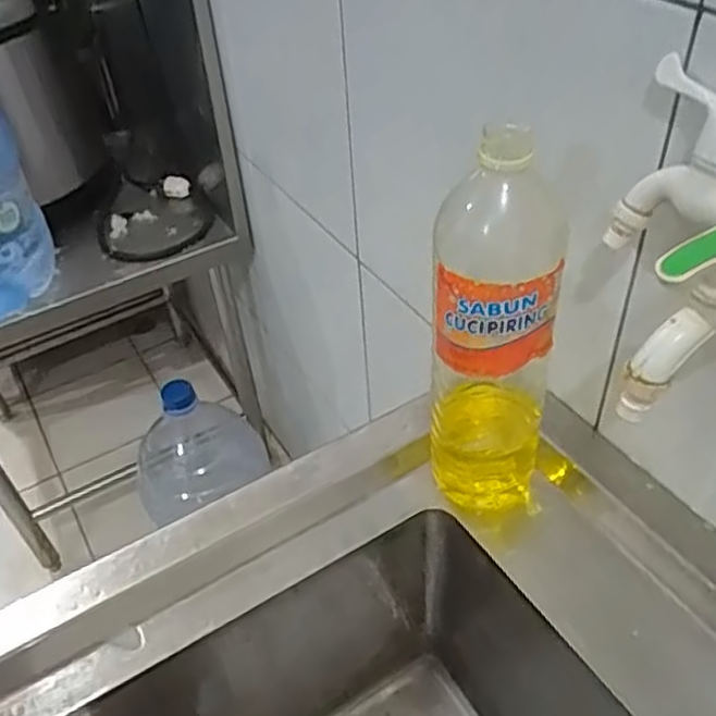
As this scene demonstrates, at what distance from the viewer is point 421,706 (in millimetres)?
735

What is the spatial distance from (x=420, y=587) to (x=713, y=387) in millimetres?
324

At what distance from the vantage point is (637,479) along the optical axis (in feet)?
1.95

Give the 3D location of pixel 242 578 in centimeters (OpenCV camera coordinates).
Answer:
(-9.0, 17.1, 56.7)

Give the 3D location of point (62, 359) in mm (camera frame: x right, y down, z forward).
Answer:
(-819, 5, 2026)

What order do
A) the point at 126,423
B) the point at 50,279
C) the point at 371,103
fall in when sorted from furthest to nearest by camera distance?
the point at 126,423
the point at 50,279
the point at 371,103

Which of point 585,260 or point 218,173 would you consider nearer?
point 585,260

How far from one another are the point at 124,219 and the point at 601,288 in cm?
100.4

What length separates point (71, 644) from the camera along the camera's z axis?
0.53m

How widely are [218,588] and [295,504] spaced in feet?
0.29

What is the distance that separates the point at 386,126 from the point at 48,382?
1.42 m

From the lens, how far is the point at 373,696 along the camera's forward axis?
2.463 ft

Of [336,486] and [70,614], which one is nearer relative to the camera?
[70,614]

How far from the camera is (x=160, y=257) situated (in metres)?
1.25

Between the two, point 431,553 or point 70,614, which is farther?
point 431,553

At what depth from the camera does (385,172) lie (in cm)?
112.1

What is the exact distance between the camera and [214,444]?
1.59 metres

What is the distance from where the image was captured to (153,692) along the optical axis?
548mm

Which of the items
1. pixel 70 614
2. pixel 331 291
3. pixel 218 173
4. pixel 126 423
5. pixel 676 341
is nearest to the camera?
pixel 676 341

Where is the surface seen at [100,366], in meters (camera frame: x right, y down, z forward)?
(-0.742, 0.024, 2.106)

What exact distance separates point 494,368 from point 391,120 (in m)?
0.66

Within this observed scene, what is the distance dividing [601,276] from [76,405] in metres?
1.74

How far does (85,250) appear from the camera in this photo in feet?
4.14
